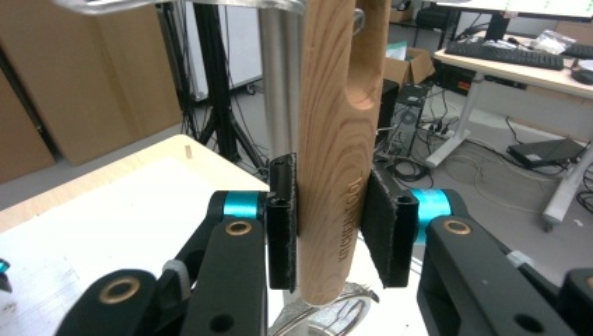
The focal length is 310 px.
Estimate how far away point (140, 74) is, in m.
1.813
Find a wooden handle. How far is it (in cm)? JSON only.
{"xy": [334, 198], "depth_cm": 9.1}
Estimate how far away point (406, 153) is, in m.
1.773
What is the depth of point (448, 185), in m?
1.613
